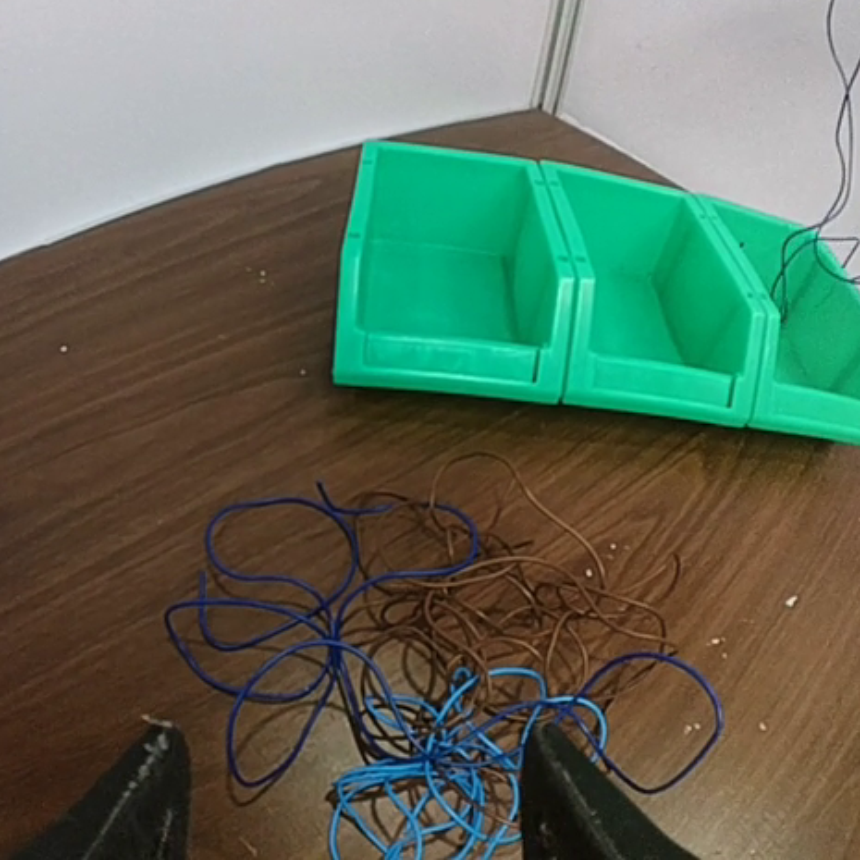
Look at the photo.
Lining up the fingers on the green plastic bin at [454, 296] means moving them 6.6cm right and 0.4cm up.
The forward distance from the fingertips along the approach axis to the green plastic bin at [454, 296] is 34.3cm.
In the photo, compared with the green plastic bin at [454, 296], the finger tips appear lower.
